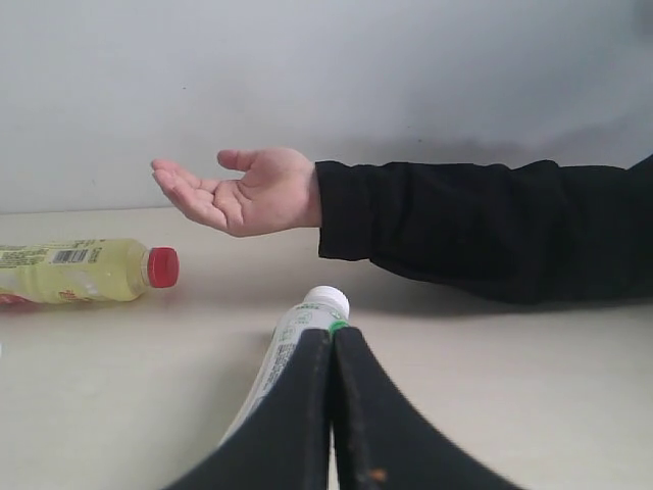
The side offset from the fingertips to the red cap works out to 15.6 cm left.
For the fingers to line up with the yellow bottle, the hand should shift 25.2 cm left.
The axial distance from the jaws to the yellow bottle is 33.5 cm.
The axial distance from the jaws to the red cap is 35.4 cm.
